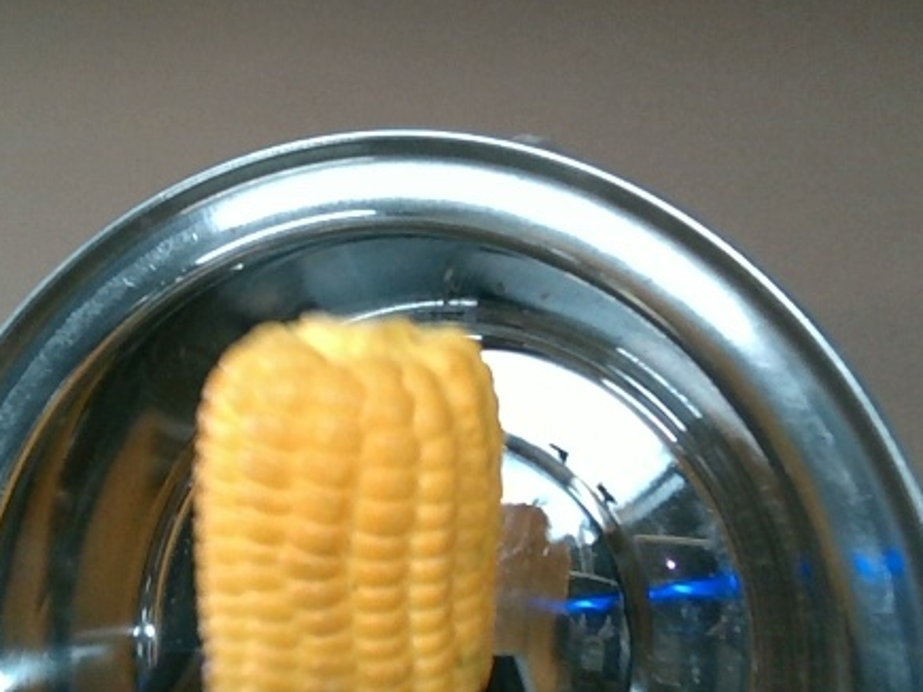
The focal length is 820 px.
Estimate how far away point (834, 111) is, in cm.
30.0
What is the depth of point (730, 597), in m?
0.23
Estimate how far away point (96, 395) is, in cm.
22.0
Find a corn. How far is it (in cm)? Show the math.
Location: (349, 438)
Endpoints: (201, 608), (494, 616)
Size in pixels = √((494 − 201)² + (616 − 608)²) = 293 px
Real size ≈ 5.0 cm
Distance = focal length × real size ÷ size in pixels = 820 × 5.0 ÷ 293 = 14.0 cm
